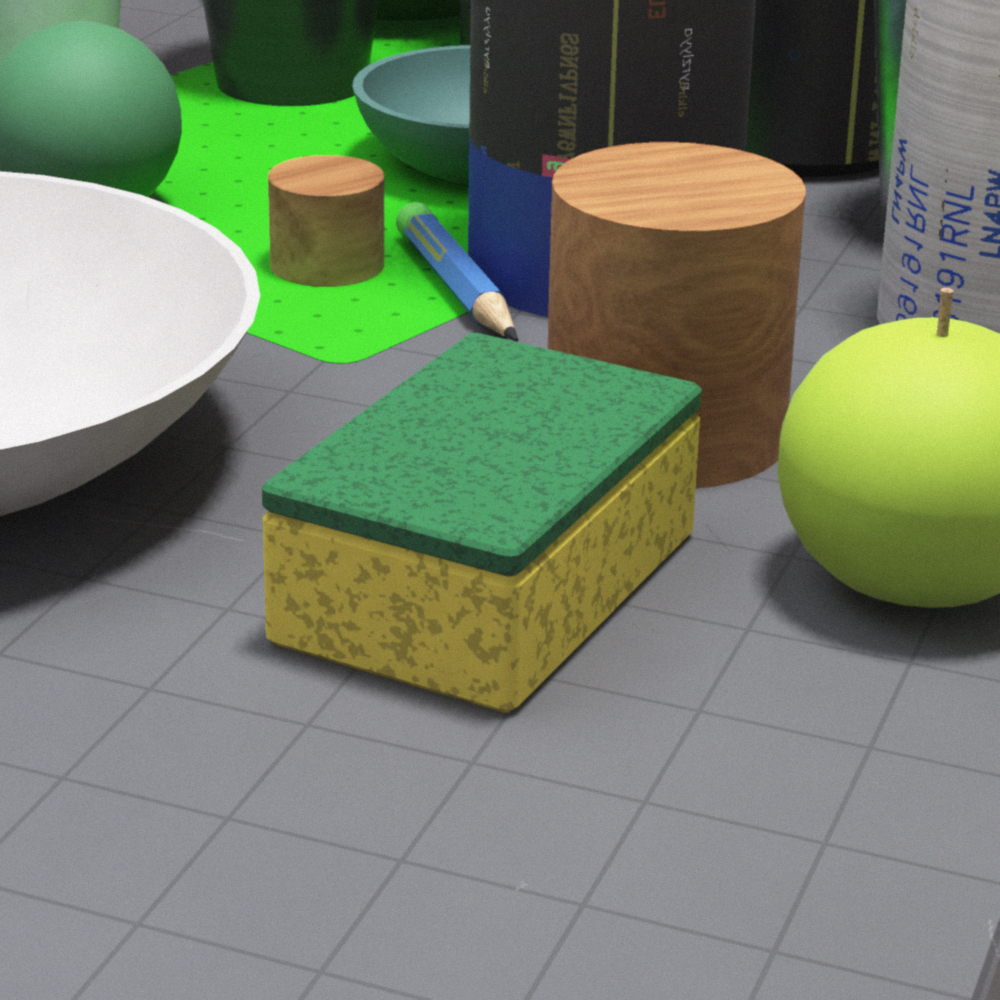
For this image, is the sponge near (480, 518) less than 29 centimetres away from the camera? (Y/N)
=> N
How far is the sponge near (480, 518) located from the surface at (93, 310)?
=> 18.2 centimetres
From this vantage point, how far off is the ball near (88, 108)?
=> 70.6 centimetres
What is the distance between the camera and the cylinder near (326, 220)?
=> 69.1 centimetres
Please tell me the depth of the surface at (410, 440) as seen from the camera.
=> 53.0 centimetres
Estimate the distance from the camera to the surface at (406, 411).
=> 54.3 centimetres
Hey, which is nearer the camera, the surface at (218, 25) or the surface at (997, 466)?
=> the surface at (997, 466)
